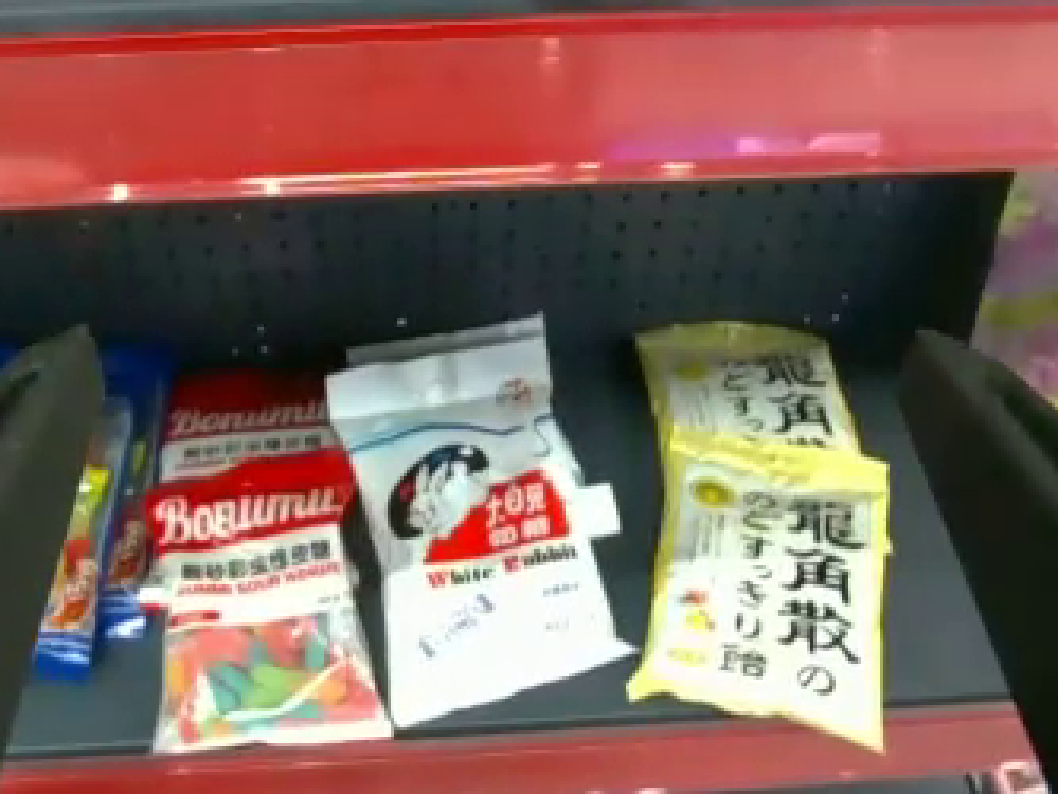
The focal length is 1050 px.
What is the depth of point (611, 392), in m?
0.731
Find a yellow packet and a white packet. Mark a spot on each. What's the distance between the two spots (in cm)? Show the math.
Yellow packet: pixel (770, 528), depth ≈ 63.0 cm
White packet: pixel (468, 528), depth ≈ 61.1 cm
Difference across the image ≈ 18.3 cm
Depth difference = 63.0 - 61.1 = 1.9 cm
Total distance = √(difference across the image² + depth difference²) = √(18.3² + 1.9²) = 18.4 cm
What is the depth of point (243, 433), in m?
0.680
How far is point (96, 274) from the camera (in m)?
0.695
